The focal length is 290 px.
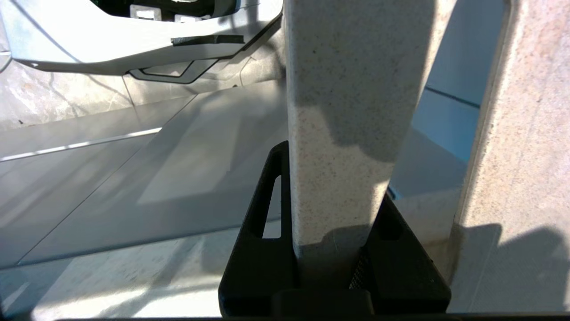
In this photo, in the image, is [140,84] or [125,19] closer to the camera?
[125,19]

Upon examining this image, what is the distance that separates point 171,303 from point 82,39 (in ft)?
2.170

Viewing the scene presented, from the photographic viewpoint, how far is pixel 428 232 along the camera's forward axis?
0.145m

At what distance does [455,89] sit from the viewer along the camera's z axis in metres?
0.229

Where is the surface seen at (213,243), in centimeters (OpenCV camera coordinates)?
(-4.3, 4.9, 17.2)

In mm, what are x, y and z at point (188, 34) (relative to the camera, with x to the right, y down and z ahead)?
(-209, -276, 615)

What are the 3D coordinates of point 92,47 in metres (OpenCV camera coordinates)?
(-0.408, -0.242, 0.603)

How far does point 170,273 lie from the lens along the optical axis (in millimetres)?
158

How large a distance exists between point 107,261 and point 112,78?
2.794 ft

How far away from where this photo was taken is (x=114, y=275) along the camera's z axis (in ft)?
0.538

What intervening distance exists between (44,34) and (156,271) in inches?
26.67

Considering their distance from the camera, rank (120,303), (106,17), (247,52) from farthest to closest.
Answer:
(247,52), (106,17), (120,303)

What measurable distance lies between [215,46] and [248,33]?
0.255ft

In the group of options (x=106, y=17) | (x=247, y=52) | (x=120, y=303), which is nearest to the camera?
(x=120, y=303)

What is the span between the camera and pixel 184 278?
0.153 m

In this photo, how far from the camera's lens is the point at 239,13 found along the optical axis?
2.002 feet

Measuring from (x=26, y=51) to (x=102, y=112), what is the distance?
10.67 inches

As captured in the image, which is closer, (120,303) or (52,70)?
(120,303)

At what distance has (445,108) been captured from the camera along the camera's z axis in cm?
24.8

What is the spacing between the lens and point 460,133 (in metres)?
0.236

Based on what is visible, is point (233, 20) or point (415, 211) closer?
point (415, 211)

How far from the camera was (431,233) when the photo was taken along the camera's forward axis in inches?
5.66

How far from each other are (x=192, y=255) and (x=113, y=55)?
61.8cm
